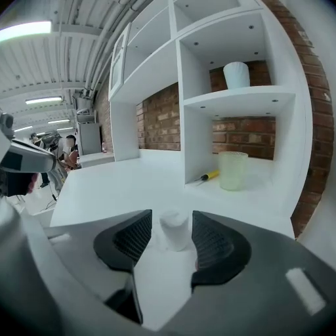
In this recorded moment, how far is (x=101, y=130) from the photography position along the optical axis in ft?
7.550

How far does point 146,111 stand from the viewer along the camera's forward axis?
2.749ft

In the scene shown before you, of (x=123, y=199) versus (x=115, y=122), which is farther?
(x=115, y=122)

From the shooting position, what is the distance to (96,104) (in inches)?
95.85

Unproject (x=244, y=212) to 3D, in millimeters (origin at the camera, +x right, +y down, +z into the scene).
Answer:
(152, 91, 159)

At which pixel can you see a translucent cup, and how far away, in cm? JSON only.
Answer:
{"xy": [233, 170], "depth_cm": 21.2}

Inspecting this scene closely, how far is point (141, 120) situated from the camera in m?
0.913

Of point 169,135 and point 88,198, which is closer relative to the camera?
point 88,198

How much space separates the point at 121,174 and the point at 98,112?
3174mm

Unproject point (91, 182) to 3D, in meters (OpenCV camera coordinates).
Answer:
(-0.336, 0.067, 0.375)

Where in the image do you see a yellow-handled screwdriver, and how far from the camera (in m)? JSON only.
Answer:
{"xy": [209, 175], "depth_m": 0.312}

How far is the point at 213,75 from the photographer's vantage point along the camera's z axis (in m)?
0.378

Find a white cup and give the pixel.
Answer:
[237, 74]

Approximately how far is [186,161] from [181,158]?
0.017 metres

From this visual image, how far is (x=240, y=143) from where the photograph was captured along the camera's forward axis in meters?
0.399

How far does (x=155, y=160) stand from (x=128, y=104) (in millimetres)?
575

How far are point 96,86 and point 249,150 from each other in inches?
131.84

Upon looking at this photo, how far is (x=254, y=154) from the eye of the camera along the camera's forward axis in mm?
364

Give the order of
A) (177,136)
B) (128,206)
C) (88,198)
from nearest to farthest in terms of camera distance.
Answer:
(128,206), (88,198), (177,136)

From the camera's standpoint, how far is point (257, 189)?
21.7 cm
